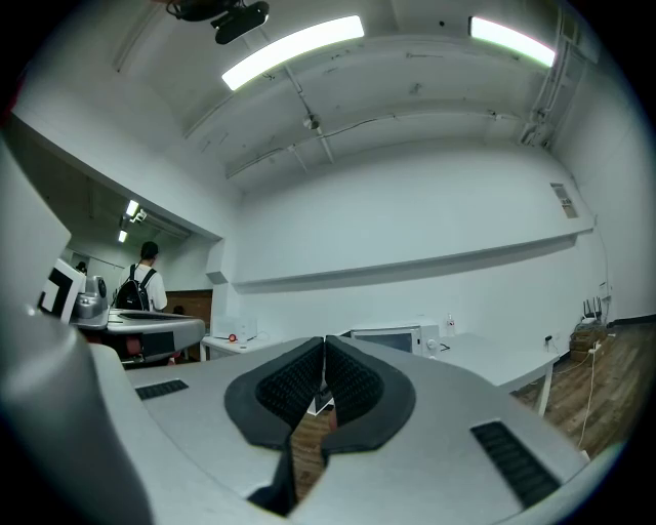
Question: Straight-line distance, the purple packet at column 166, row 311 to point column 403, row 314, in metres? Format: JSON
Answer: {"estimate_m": null}

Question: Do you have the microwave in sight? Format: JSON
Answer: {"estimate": true}

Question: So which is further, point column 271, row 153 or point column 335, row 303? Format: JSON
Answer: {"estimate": "point column 271, row 153"}

